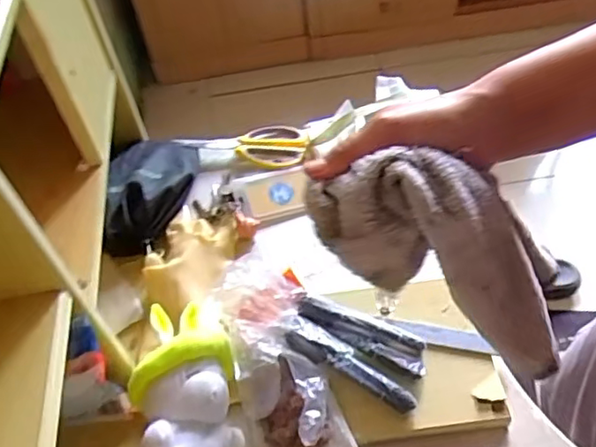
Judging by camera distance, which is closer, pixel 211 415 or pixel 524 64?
pixel 524 64

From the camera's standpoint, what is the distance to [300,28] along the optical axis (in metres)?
2.195

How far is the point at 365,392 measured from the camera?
0.587m

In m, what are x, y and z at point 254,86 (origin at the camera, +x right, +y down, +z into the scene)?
(-0.170, -0.541, 2.338)

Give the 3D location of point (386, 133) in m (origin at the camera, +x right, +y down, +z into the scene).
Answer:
(0.054, -0.055, 0.364)

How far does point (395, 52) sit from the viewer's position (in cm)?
216.9

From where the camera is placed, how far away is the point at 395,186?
1.153 ft

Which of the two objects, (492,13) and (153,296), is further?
(492,13)

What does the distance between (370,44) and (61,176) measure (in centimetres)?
174.9

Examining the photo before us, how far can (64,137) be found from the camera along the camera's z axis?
0.611 metres

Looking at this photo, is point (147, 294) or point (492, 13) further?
point (492, 13)

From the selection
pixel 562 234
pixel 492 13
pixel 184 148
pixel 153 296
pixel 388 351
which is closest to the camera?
pixel 388 351

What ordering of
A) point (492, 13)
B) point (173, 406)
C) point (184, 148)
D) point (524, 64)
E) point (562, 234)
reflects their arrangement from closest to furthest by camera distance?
point (524, 64) → point (173, 406) → point (184, 148) → point (562, 234) → point (492, 13)

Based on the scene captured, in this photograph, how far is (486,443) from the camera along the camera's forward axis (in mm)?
588

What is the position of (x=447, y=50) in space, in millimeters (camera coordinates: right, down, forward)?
(553, -640, 2195)

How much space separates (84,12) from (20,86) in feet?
0.695

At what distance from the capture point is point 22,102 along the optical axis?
1.824 ft

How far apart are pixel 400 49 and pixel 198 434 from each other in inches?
74.64

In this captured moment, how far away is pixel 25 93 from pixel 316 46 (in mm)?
1809

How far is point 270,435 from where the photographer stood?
0.580m

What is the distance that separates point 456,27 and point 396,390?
1.863 m

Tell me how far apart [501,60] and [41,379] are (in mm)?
2177

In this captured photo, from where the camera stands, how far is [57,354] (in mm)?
460
